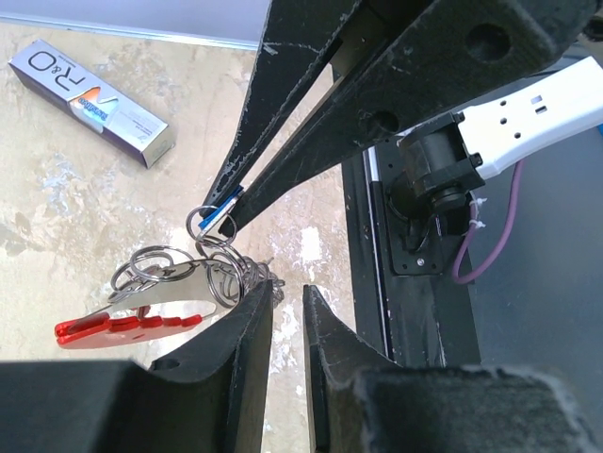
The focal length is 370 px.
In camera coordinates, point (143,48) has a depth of 50.2 cm.
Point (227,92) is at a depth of 50.6 cm.
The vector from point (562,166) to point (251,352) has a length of 65.6 cm.
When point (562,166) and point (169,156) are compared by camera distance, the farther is point (562,166).
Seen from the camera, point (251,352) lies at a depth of 8.6 cm.
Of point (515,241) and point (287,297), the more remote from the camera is point (515,241).
